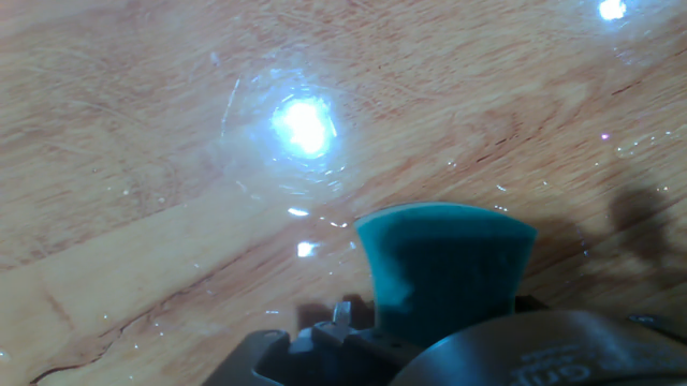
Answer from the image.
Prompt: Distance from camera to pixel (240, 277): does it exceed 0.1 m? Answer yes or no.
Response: Yes.

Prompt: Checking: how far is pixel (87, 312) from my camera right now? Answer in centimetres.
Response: 23.5

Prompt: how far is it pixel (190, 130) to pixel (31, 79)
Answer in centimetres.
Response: 7.8

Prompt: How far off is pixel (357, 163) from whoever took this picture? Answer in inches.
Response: 9.2

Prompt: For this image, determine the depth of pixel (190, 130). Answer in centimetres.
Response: 23.3

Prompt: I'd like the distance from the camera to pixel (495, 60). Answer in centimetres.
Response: 23.4

